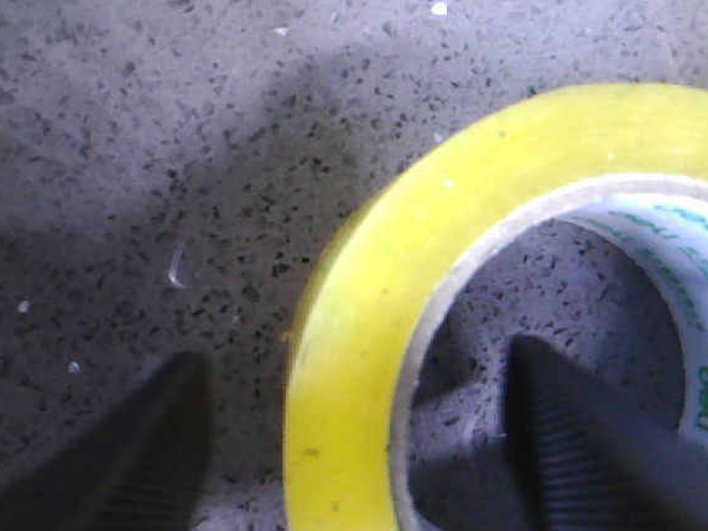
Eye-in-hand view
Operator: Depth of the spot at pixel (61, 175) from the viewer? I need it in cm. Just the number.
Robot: 13.6
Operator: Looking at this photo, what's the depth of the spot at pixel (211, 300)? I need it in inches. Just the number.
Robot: 5.5
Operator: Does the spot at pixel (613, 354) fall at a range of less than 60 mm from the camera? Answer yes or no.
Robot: no
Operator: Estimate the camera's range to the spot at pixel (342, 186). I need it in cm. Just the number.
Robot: 14.3
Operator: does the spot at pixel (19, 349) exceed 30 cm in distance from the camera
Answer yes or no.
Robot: no
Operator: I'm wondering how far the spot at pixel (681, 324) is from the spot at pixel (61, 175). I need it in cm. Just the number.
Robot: 14.5
